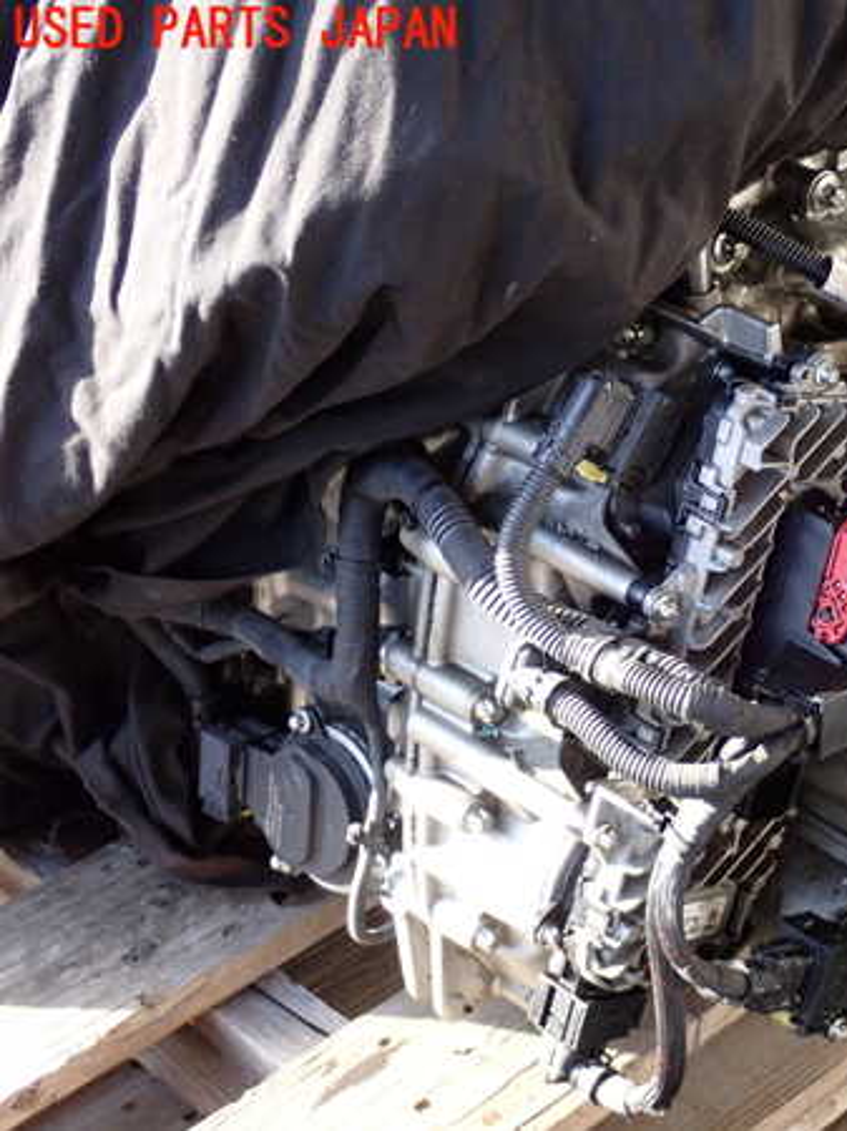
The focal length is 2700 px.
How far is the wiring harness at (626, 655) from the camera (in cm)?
117.0
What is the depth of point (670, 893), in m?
1.21
